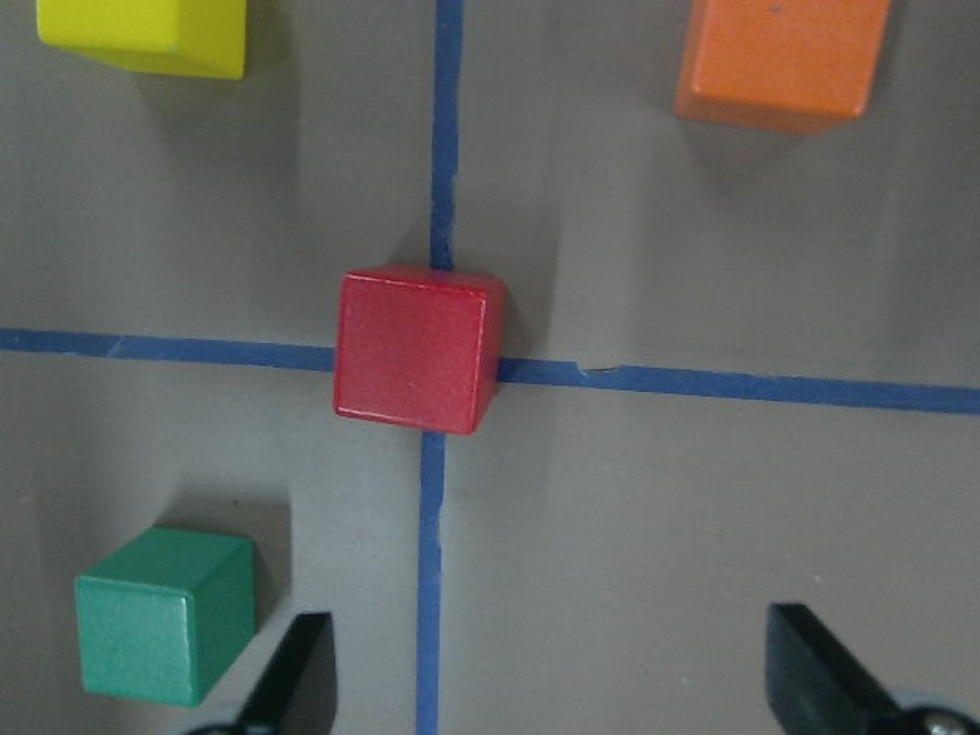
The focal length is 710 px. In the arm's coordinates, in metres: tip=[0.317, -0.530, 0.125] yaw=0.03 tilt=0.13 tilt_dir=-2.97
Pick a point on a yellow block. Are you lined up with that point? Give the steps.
Yellow block: pixel (158, 37)
Going straight down, the gripper lands at: (565, 469)
Gap right in the picture: about -0.123 m
Gap up in the picture: about 0.154 m
Picture right, in the arm's axes = (cos(yaw), sin(yaw)) = (cos(0.03), sin(0.03)) = (1.000, 0.030)
Picture up, in the arm's axes = (-sin(yaw), cos(yaw)) = (-0.030, 1.000)
Move = gap right * picture right + gap up * picture up = -0.123 * (1.000, 0.030) + 0.154 * (-0.030, 1.000) = (-0.128, 0.150) m
New position = tip + move = (0.317, -0.530) + (-0.128, 0.150) = (0.189, -0.380) m
Distance to move = sqrt((-0.128)^2 + 0.150^2) = 0.197 m
Lined up (within 0.02 m)? 0.197 >= 0.02, so no
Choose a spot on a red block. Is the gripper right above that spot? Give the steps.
Red block: pixel (420, 329)
Going straight down, the gripper lands at: (565, 469)
Gap right in the picture: about -0.045 m
Gap up in the picture: about 0.060 m
Picture right, in the arm's axes = (cos(yaw), sin(yaw)) = (cos(0.03), sin(0.03)) = (1.000, 0.030)
Picture up, in the arm's axes = (-sin(yaw), cos(yaw)) = (-0.030, 1.000)
Move = gap right * picture right + gap up * picture up = -0.045 * (1.000, 0.030) + 0.060 * (-0.030, 1.000) = (-0.047, 0.059) m
New position = tip + move = (0.317, -0.530) + (-0.047, 0.059) = (0.270, -0.471) m
Distance to move = sqrt((-0.047)^2 + 0.059^2) = 0.075 m
Lined up (within 0.02 m)? 0.075 >= 0.02, so no
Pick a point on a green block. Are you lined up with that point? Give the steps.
Green block: pixel (164, 605)
Going straight down, the gripper lands at: (565, 469)
Gap right in the picture: about -0.146 m
Gap up in the picture: about -0.040 m
Picture right, in the arm's axes = (cos(yaw), sin(yaw)) = (cos(0.03), sin(0.03)) = (1.000, 0.030)
Picture up, in the arm's axes = (-sin(yaw), cos(yaw)) = (-0.030, 1.000)
Move = gap right * picture right + gap up * picture up = -0.146 * (1.000, 0.030) + (-0.040) * (-0.030, 1.000) = (-0.145, -0.044) m
New position = tip + move = (0.317, -0.530) + (-0.145, -0.044) = (0.172, -0.574) m
Distance to move = sqrt((-0.145)^2 + (-0.044)^2) = 0.152 m
Lined up (within 0.02 m)? 0.152 >= 0.02, so no
